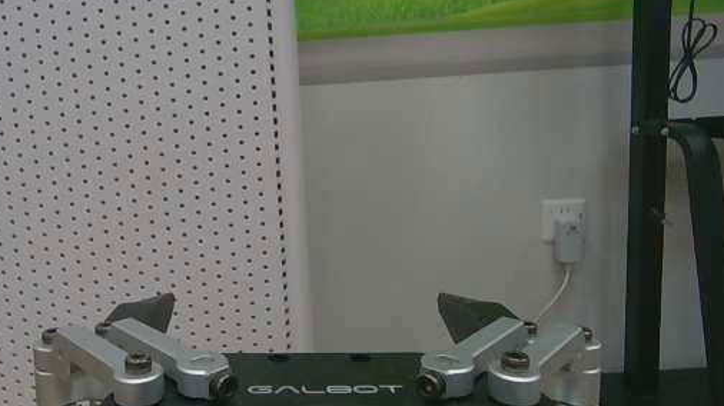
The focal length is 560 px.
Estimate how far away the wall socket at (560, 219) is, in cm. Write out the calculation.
Real size ≈ 7.8 cm
Endpoints: (543, 219), (584, 219)
Size in pixels = 584 − 543 = 41 px
Distance from the camera = focal length × real size ÷ size in pixels = 560 × 7.8 ÷ 41 = 106.5 cm
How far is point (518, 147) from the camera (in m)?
1.104
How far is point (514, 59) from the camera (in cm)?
107.9
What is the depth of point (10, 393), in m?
0.637
